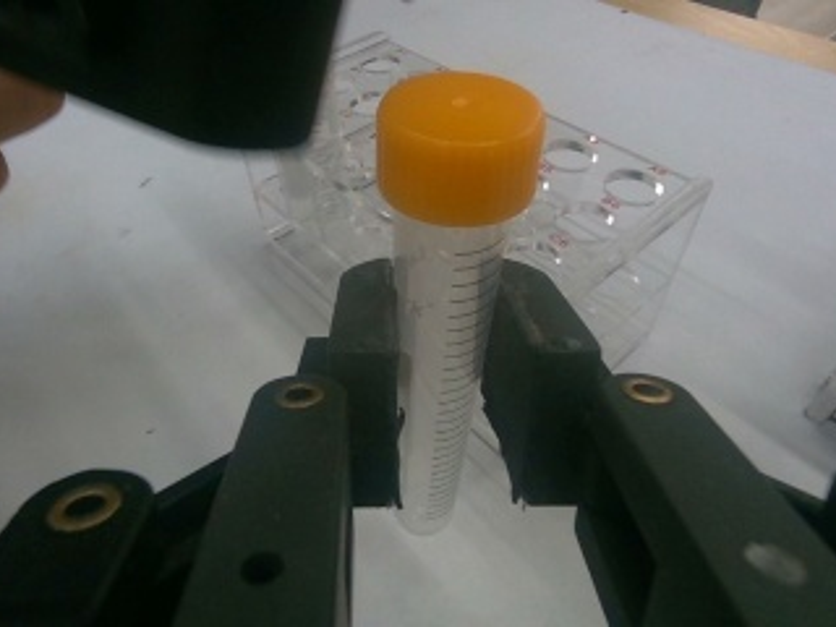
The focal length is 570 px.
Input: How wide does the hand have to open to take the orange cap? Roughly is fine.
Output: Roughly 2 centimeters.
